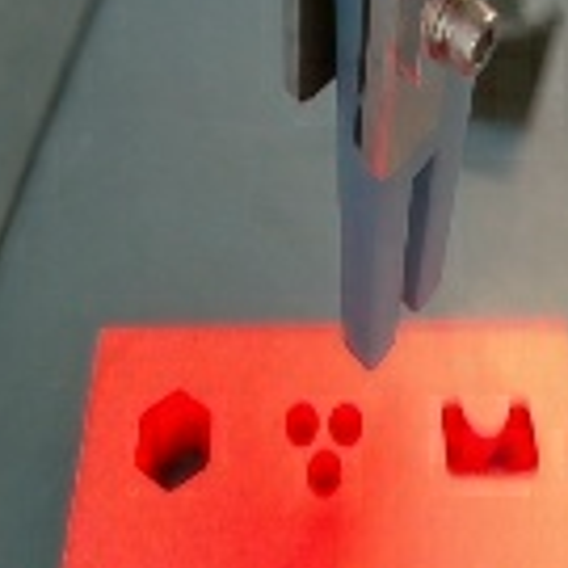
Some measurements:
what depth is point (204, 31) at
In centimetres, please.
It's about 48.8 centimetres away.
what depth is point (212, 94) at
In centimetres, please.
It's about 46.0 centimetres away.
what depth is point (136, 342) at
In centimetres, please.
It's about 32.1 centimetres away.
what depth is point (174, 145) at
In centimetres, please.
It's about 44.1 centimetres away.
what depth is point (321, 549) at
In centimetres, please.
It's about 27.8 centimetres away.
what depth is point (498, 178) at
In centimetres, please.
It's about 42.4 centimetres away.
